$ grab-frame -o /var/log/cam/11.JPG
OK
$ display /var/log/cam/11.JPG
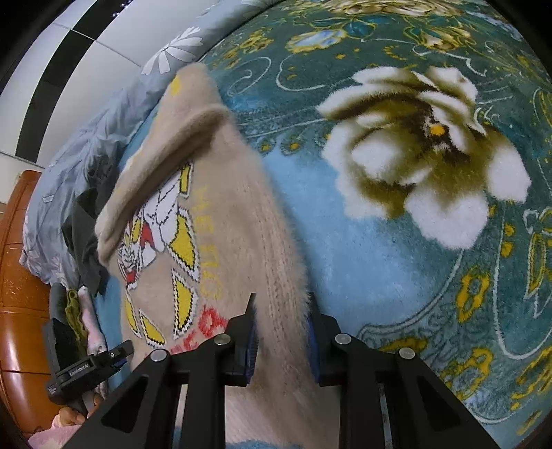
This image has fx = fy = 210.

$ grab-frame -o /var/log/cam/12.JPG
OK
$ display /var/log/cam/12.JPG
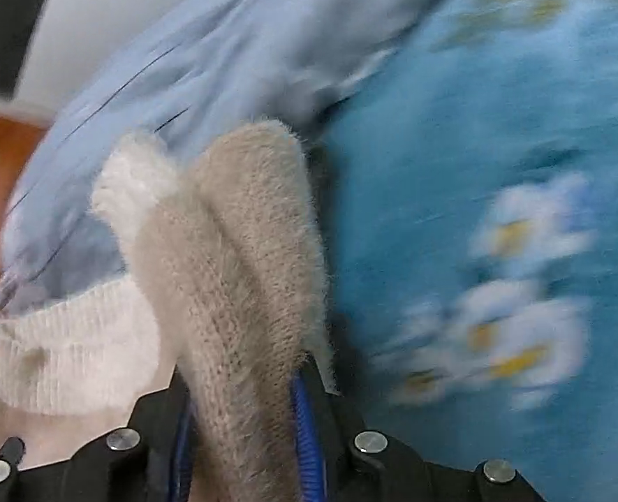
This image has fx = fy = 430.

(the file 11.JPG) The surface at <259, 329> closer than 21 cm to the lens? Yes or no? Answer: yes
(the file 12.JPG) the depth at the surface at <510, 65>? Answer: about 32.7 cm
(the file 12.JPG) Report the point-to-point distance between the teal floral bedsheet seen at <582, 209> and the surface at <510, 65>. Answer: about 14.9 cm
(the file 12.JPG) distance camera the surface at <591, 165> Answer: about 25.5 cm
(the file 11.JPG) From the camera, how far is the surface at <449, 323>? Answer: about 8.3 cm
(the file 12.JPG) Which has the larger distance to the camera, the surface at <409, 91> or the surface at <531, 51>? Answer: the surface at <409, 91>
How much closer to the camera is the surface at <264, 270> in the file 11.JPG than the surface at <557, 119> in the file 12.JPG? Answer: 17.0 cm
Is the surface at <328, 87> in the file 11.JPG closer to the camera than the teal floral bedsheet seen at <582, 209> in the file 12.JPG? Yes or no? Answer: yes
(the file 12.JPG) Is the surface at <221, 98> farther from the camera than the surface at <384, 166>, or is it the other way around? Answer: the surface at <221, 98>
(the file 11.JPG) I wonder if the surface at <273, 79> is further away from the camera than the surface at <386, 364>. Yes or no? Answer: yes
